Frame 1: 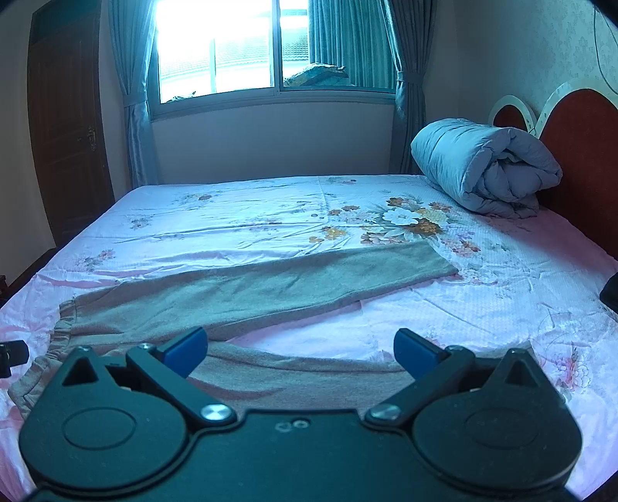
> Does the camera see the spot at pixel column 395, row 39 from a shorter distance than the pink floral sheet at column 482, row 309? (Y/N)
N
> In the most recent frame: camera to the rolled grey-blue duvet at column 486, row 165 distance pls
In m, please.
It's roughly 0.75 metres from the lens.
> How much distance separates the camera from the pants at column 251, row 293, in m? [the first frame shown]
I'd estimate 0.54 metres.
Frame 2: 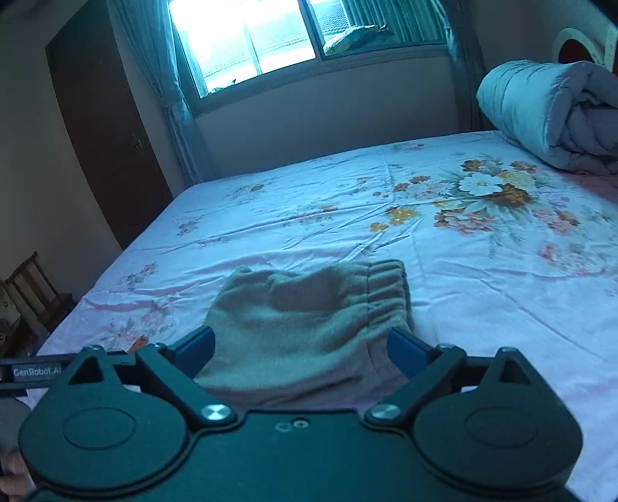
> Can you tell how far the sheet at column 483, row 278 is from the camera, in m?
It's about 0.36 metres away.
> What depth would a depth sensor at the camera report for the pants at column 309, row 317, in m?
Approximately 0.36 metres.
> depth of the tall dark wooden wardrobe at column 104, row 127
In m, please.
Depth: 1.60 metres.
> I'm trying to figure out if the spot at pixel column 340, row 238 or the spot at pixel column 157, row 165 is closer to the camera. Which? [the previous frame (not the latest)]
Looks like the spot at pixel column 340, row 238.
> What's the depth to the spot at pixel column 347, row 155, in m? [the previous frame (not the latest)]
1.70 metres from the camera.
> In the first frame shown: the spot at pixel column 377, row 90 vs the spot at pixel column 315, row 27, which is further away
The spot at pixel column 315, row 27 sits farther back.
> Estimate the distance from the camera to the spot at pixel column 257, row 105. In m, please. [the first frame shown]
It's roughly 1.54 metres from the lens.
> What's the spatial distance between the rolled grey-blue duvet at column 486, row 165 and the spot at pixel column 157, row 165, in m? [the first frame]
It comes to 1.78 metres.
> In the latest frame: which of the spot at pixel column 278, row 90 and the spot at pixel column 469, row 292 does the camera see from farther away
It would be the spot at pixel column 278, row 90.
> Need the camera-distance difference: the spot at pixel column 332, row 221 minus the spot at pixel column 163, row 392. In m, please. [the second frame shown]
0.56 metres more distance.
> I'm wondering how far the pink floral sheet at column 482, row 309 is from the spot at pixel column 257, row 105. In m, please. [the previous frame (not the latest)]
Estimated: 1.62 metres.
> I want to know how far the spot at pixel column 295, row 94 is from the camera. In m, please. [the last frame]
Somewhere near 1.40 metres.
